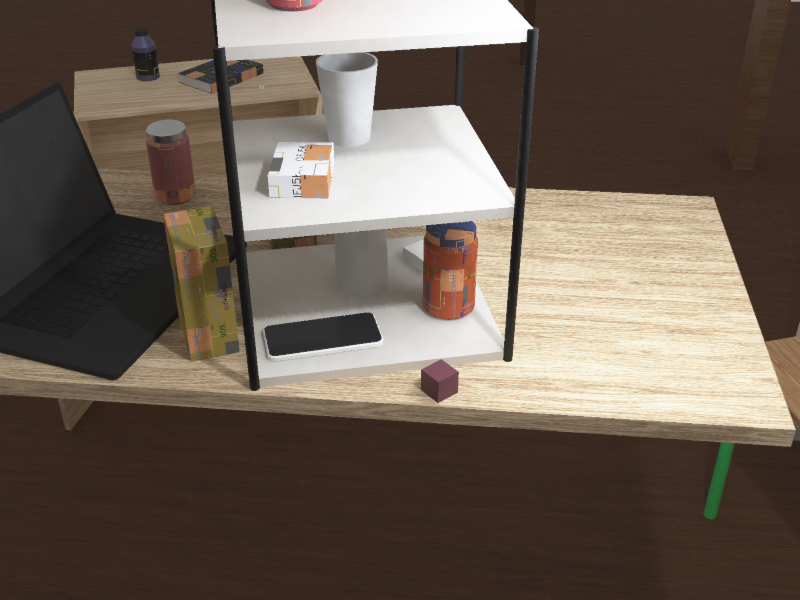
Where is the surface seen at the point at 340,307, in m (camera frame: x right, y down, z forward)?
(-0.080, 0.010, 1.311)

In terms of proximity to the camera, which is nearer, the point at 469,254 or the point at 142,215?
the point at 469,254

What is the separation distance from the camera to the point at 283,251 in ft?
4.699

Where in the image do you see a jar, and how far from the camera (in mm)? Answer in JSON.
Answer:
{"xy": [170, 162], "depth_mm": 1532}

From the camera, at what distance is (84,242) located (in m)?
1.457

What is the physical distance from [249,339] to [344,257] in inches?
8.60

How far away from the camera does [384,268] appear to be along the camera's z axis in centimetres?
133.0

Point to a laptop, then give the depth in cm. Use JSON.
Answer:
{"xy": [74, 251], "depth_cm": 143.6}

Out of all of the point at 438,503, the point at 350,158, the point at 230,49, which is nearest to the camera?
the point at 230,49

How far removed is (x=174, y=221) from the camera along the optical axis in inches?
47.35

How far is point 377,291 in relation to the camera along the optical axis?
133.7cm

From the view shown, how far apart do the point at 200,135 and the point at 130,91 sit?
12.63 inches

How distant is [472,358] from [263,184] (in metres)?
0.337

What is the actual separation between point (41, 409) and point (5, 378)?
138.9 cm

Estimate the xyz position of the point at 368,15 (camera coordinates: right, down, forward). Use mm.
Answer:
(-34, -303, 1036)

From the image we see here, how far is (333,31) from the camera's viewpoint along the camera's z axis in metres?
0.993

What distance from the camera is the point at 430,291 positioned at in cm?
126.8

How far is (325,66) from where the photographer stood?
123.6cm

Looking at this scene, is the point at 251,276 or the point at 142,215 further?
the point at 142,215
